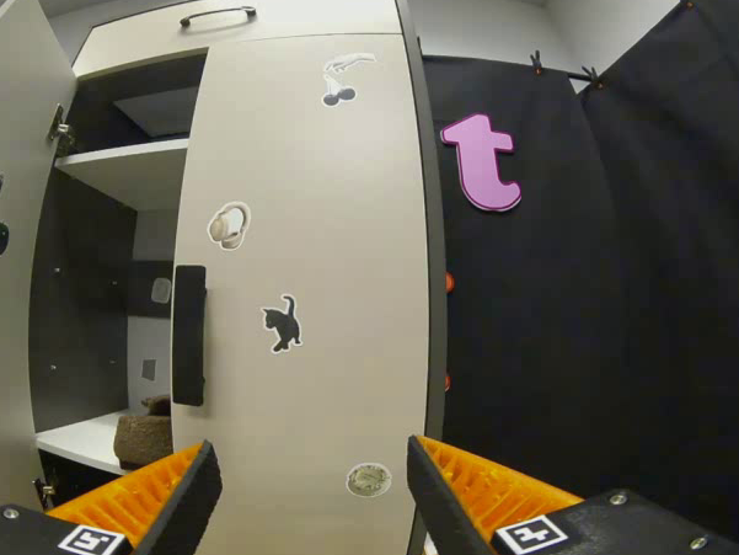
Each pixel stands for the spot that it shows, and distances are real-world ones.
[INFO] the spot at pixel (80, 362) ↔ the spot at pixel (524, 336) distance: 84 cm.
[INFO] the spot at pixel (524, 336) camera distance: 79 cm.
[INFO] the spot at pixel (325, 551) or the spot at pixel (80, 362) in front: The spot at pixel (325, 551).
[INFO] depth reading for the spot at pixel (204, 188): 33 cm.
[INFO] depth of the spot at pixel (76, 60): 38 cm.
